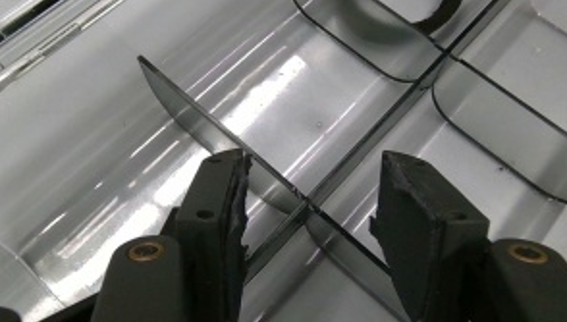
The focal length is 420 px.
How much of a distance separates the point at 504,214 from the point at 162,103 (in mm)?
108

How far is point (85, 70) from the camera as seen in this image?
0.138m

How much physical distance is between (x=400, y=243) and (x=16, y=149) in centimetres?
11.6

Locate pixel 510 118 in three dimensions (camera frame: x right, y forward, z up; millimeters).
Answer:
(62, 115, 12)

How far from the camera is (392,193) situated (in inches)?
3.05

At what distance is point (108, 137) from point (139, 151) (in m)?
0.011

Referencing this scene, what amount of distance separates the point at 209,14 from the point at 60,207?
81 millimetres

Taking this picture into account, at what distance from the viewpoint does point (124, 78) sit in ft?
0.451

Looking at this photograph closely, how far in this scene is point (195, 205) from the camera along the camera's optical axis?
0.211 feet

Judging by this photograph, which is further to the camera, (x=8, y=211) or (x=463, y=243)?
(x=8, y=211)

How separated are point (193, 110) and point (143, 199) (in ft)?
0.107

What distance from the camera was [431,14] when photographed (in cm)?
15.3

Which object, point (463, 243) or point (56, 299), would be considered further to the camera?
point (56, 299)

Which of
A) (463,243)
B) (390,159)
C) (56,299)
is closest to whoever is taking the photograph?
(463,243)

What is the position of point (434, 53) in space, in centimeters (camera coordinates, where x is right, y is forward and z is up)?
(4.2, 11.7, 3.0)

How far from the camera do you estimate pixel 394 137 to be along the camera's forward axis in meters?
0.132

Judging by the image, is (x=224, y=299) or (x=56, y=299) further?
(x=56, y=299)

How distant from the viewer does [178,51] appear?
0.142 m

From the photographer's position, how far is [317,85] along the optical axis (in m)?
0.139

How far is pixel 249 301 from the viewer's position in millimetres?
111

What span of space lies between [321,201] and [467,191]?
47mm

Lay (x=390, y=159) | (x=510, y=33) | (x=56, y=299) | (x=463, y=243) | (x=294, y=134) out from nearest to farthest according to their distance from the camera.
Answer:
(x=463, y=243) → (x=390, y=159) → (x=56, y=299) → (x=294, y=134) → (x=510, y=33)

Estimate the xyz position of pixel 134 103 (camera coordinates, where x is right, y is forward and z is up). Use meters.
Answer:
(-0.048, 0.134, 0.018)
